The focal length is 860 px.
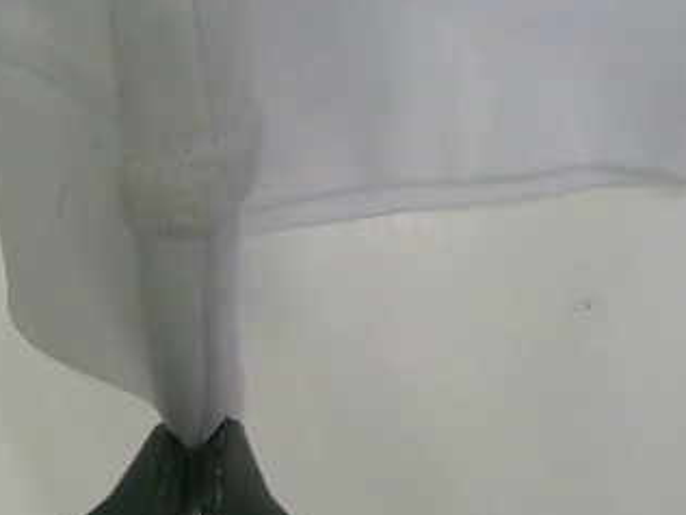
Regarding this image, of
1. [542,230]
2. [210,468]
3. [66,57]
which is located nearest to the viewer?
[210,468]

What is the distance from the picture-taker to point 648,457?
285 millimetres

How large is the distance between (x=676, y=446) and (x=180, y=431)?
0.664 ft

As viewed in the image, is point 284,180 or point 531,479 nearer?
point 284,180

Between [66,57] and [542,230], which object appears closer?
[66,57]

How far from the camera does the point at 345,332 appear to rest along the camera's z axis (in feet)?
0.824

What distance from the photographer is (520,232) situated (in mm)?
247

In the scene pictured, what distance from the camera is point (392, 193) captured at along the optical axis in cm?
23.7

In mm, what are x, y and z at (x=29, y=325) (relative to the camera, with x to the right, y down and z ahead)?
(-89, 19, 235)

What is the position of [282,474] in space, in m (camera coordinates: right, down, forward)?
(-0.019, 0.069, 0.268)

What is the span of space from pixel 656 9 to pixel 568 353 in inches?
3.85

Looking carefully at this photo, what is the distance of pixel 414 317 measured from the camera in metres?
0.253

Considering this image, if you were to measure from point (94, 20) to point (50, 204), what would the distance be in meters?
0.050

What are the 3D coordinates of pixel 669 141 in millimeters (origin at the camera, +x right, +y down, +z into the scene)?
(86, -30, 243)

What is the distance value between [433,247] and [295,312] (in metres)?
0.043

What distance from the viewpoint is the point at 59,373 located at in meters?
0.243

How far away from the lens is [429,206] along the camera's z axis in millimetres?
240

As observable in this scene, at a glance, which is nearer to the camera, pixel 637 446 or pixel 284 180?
pixel 284 180

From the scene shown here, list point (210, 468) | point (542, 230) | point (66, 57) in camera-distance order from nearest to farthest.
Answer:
point (210, 468) → point (66, 57) → point (542, 230)

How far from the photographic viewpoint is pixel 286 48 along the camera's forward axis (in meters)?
0.217

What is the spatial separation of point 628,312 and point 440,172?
0.074 m

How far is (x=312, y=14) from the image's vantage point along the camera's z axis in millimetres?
216
